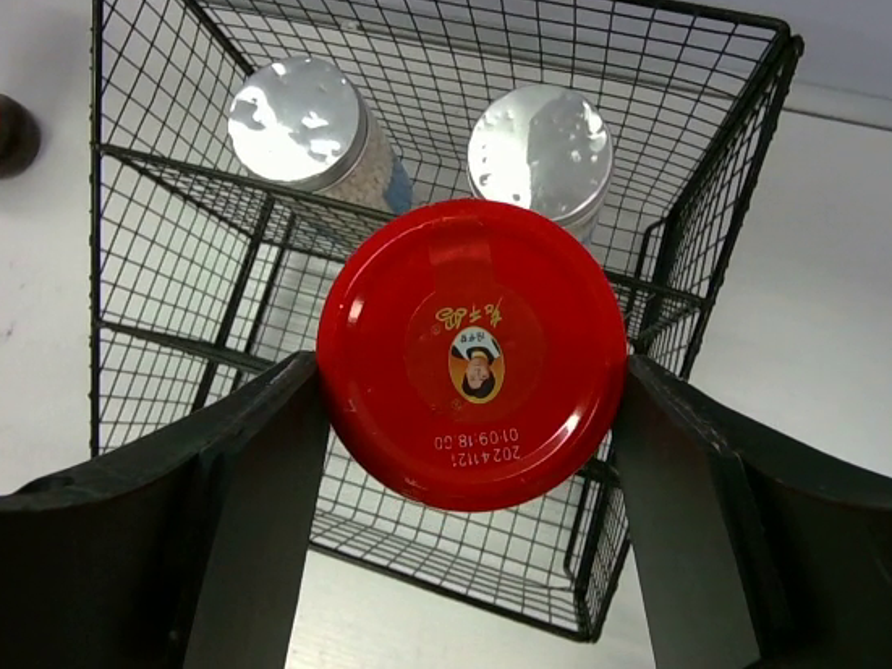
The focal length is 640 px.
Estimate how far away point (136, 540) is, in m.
0.065
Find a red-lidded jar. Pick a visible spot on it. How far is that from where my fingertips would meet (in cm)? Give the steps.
Where the fingertips would meet: at (468, 367), depth: about 14.9 cm
Red-lidded jar: at (471, 340), depth: about 13.0 cm
Ahead = object depth - fingertip depth = 13.0 - 14.9 = -1.9 cm
Right of the fingertips: about 0.1 cm
Down from the fingertips: about -0.8 cm
Distance = sqrt(ahead^2 + right^2 + down^2) = sqrt((-1.9)^2 + 0.1^2 + (-0.8)^2) = 2.1 cm
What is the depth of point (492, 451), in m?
0.129
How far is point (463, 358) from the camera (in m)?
0.130
